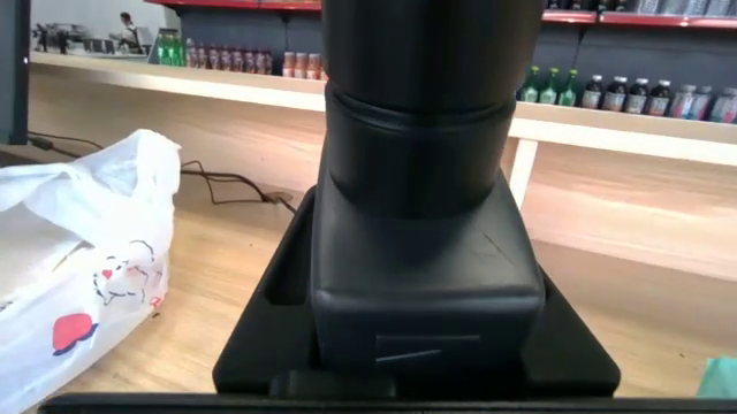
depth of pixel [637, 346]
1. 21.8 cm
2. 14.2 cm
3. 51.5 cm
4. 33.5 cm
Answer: 4
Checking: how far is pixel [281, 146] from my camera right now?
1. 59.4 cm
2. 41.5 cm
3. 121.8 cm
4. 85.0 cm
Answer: 1
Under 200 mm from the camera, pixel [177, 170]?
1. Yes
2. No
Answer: 2
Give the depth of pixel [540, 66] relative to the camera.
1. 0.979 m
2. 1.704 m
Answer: 2
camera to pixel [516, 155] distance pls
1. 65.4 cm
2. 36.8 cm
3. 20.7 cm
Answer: 2
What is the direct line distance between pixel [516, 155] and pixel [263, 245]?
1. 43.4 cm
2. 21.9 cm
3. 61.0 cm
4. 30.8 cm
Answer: 4
